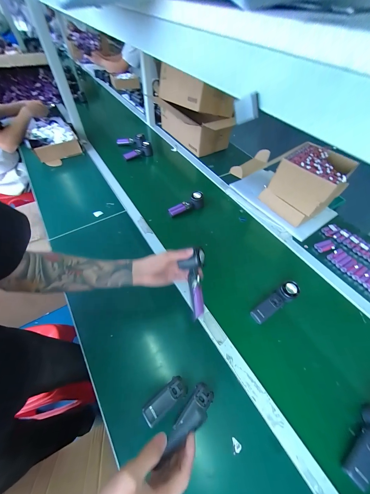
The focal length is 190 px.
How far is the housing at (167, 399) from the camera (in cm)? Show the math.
Opposite edges: (145, 420), (183, 382)
Real size ≈ 12.3 cm
Size in pixels = √((183 - 145)² + (420 - 382)²) = 54 px
Distance = focal length · real size / size in pixels = 190 · 12.3 / 54 = 43.3 cm
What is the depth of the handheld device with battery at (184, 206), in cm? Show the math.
Opposite edges: (171, 217), (203, 195)
Real size ≈ 16.4 cm
Size in pixels = √((203 - 171)² + (217 - 195)²) = 39 px
Distance = focal length · real size / size in pixels = 190 · 16.4 / 39 = 79.9 cm
